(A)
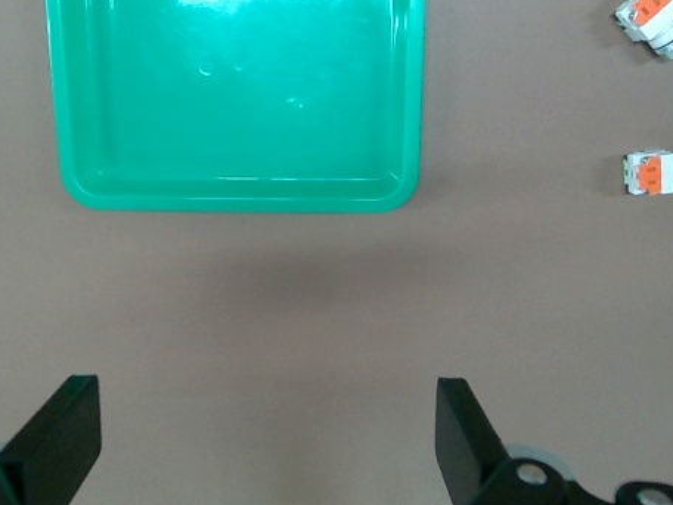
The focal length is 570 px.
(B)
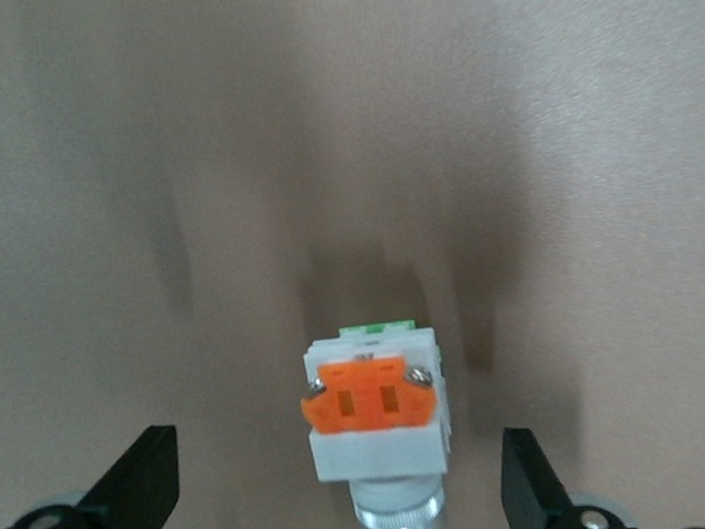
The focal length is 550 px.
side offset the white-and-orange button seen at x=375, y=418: Right 1.0cm
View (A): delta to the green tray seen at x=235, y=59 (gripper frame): Left 5.6cm; up 13.6cm; forward 38.1cm
